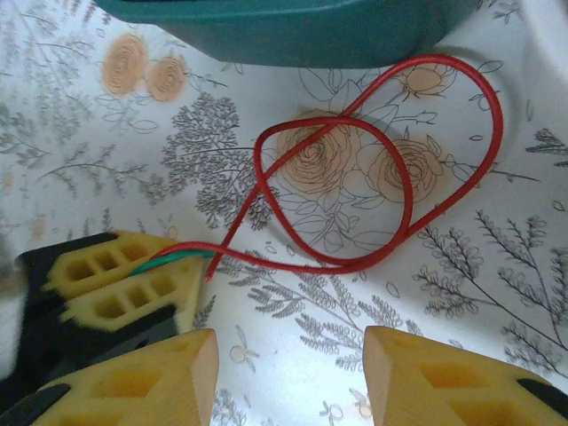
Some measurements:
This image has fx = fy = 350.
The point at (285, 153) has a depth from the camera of 164 millimetres.
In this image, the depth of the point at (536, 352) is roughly 117 millimetres.
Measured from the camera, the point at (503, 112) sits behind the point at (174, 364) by 55 millimetres.
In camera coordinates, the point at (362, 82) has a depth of 151 millimetres.
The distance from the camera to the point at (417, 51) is 130 millimetres.
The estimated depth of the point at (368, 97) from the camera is 149 millimetres.
